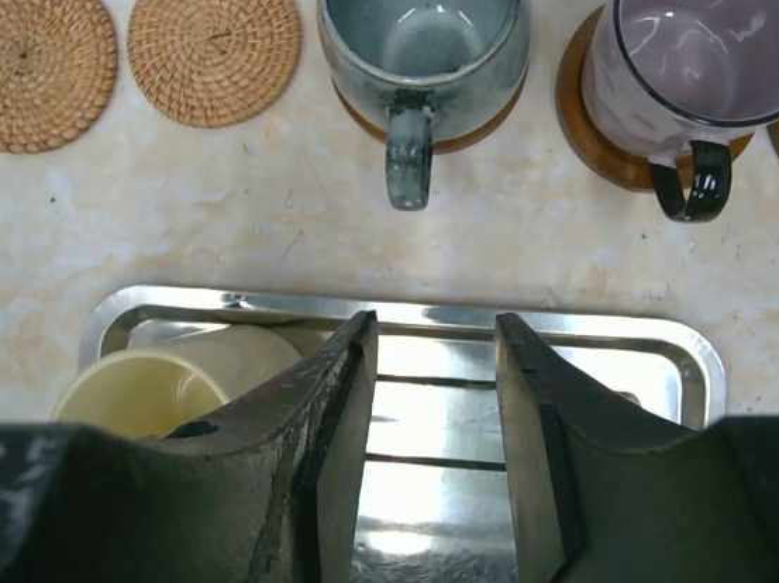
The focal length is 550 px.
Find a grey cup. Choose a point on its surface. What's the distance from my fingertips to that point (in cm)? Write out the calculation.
Where the fingertips would meet: pixel (436, 324), depth ≈ 14.9 cm
Grey cup: pixel (424, 19), depth ≈ 29.3 cm
Ahead = object depth − fingertip depth = 29.3 − 14.9 = 14.4 cm
Right of the fingertips ≈ -1.0 cm
Down from the fingertips ≈ -14.3 cm
Total distance = √(ahead² + right² + down²) = √(14.4² + (-1.0)² + (-14.3)²) = 20.3 cm
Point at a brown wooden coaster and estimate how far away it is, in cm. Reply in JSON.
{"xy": [214, 30], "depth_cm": 30.8}
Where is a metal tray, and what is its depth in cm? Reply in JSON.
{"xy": [433, 523], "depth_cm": 29.9}
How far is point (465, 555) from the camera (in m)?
0.30
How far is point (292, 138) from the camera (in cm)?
31.0
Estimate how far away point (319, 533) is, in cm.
7.7
